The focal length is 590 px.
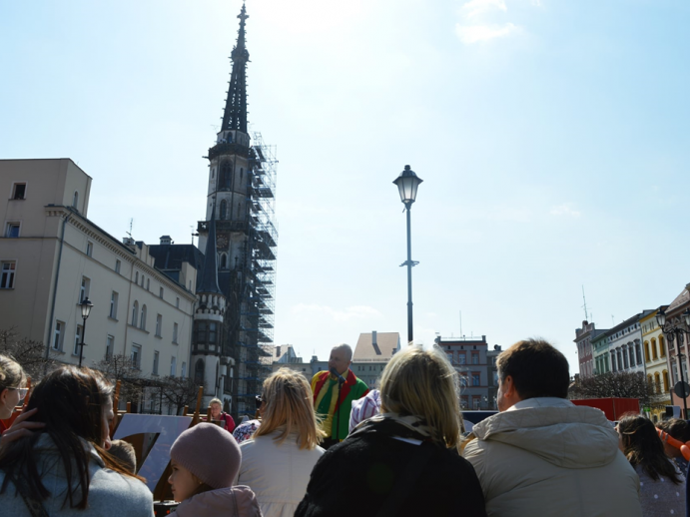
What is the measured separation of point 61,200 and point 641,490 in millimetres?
35511

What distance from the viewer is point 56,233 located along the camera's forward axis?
33794 mm

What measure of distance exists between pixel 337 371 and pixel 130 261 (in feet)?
131

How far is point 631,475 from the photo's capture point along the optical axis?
279cm

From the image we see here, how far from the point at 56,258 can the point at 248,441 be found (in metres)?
33.3

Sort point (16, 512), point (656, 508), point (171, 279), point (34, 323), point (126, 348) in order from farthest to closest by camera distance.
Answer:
point (171, 279)
point (126, 348)
point (34, 323)
point (656, 508)
point (16, 512)

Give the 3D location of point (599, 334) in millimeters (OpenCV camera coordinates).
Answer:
(32937, 9882, 76662)

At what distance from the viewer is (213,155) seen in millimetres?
76201

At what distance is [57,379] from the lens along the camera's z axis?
261 cm

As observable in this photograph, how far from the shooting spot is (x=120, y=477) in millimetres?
2536

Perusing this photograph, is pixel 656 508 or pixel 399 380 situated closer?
pixel 399 380

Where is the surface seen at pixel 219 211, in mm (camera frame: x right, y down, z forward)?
(-15671, -5907, 73825)

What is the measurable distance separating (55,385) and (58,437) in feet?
0.87

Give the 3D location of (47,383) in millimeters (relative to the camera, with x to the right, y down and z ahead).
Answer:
(-1296, 546, 2583)

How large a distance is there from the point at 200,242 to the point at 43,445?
7352 cm

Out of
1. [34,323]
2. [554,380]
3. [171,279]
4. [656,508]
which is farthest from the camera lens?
[171,279]

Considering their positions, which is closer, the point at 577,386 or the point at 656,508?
the point at 656,508

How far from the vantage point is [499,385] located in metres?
3.03

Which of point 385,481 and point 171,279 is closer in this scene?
point 385,481

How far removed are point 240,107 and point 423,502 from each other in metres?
81.9

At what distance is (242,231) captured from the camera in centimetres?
7182

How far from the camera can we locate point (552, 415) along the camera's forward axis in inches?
105

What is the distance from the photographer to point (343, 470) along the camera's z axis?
2291 millimetres
